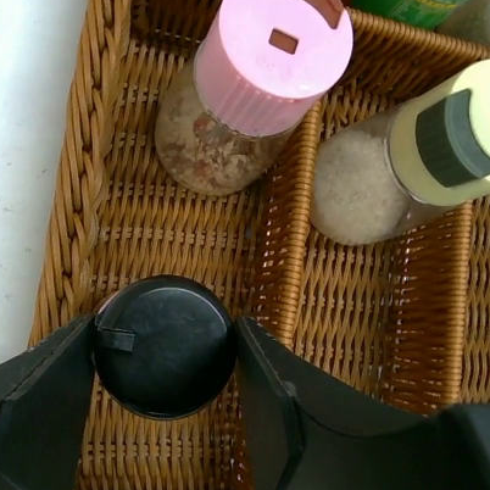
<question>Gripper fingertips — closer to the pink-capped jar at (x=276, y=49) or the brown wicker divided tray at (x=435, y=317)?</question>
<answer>The pink-capped jar is the closer one.</answer>
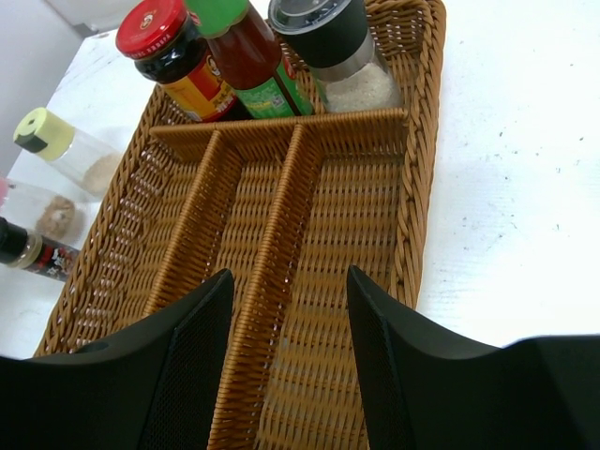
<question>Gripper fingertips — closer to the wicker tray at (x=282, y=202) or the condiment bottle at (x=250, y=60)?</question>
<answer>The wicker tray is the closer one.</answer>
